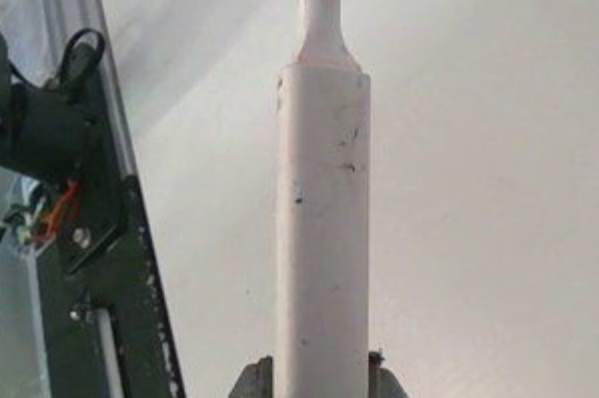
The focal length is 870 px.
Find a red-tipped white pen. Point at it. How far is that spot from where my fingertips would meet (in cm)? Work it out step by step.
Where the fingertips would meet: at (324, 384), depth ≈ 14.9 cm
Red-tipped white pen: at (323, 81), depth ≈ 10.9 cm
Ahead = object depth − fingertip depth = 10.9 − 14.9 = -4.0 cm
Right of the fingertips ≈ 0.0 cm
Down from the fingertips ≈ -4.3 cm
Straight-line distance = √(ahead² + right² + down²) = √((-4.0)² + 0.0² + (-4.3)²) = 5.9 cm
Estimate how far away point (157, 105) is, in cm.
61.9
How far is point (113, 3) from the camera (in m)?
0.703
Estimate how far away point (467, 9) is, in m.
0.447
